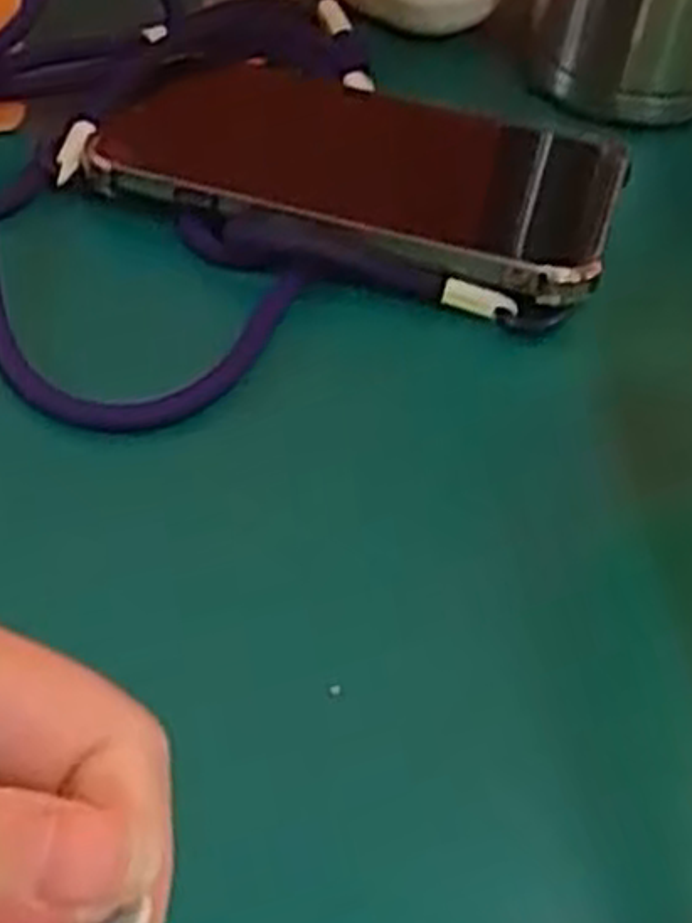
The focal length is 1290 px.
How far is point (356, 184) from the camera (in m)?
0.415
